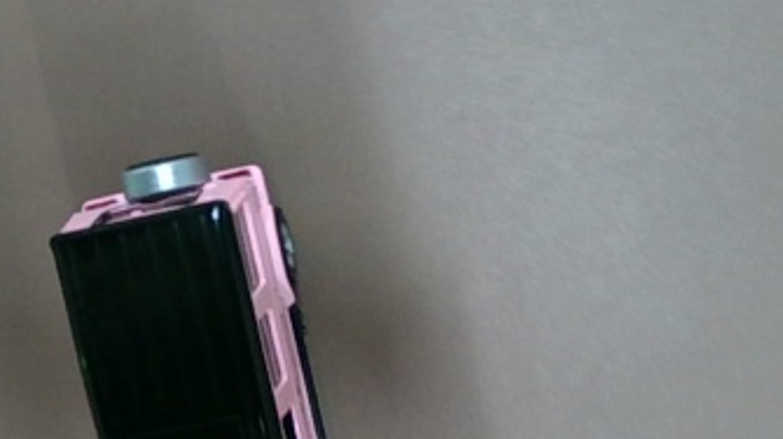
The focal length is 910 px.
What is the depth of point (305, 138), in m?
0.246
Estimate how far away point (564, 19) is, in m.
0.238
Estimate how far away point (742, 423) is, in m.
0.244
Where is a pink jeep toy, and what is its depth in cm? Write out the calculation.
Position in the image: (176, 265)
Edges: (95, 429), (312, 380)
Size in pixels = √((312 - 95)² + (429 - 380)²) = 222 px
Actual size ≈ 5.5 cm
Distance from the camera = focal length · actual size / size in pixels = 910 · 5.5 / 222 = 22.5 cm
